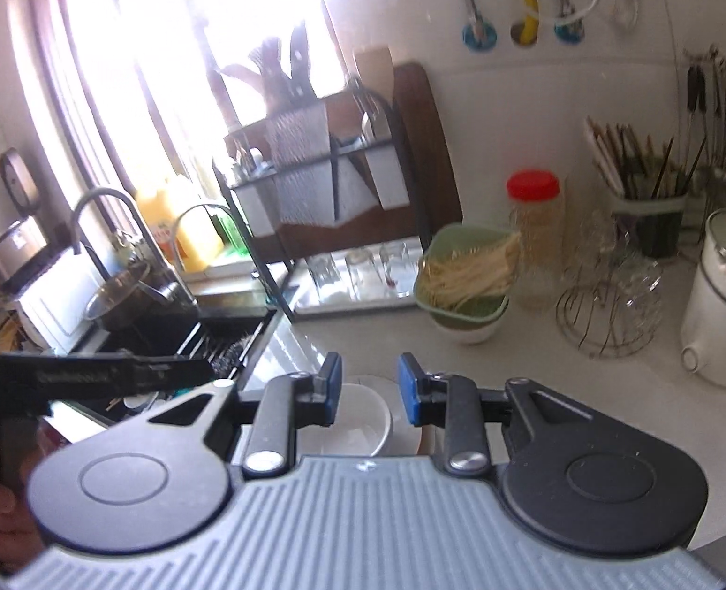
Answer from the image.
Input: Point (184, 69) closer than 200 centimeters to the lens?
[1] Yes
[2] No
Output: [1] Yes
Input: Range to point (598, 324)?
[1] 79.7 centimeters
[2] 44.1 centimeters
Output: [2] 44.1 centimeters
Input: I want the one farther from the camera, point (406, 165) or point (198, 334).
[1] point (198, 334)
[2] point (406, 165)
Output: [1] point (198, 334)
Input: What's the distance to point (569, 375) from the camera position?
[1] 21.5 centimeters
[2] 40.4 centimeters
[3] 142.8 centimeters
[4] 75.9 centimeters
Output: [2] 40.4 centimeters
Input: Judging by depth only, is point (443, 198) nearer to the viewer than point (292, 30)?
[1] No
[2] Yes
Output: [1] No
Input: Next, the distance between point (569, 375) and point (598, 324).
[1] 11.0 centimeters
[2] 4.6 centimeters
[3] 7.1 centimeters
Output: [1] 11.0 centimeters
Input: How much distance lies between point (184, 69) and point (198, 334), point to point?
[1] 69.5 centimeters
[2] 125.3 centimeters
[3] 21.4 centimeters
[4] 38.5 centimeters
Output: [1] 69.5 centimeters
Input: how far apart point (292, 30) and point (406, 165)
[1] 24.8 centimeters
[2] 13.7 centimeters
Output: [1] 24.8 centimeters
